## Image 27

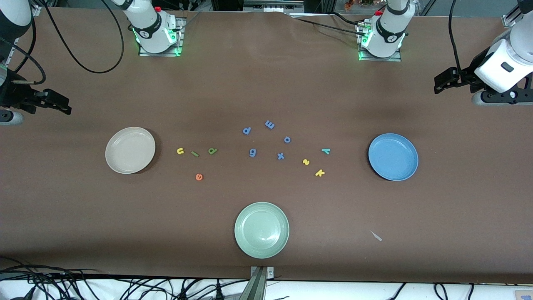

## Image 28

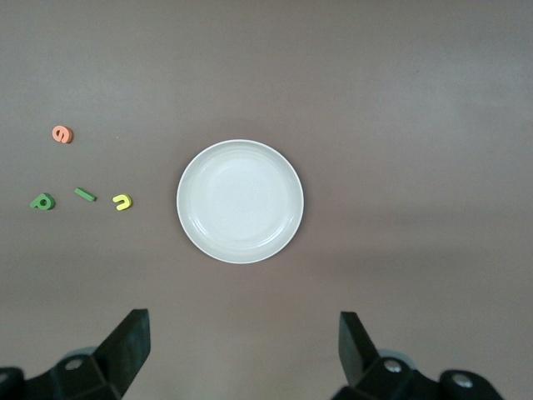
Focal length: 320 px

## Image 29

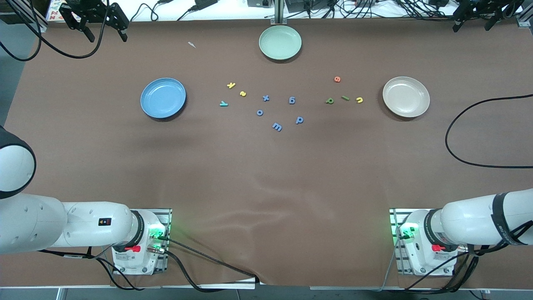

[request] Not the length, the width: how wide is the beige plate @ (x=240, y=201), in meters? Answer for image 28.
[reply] 0.200
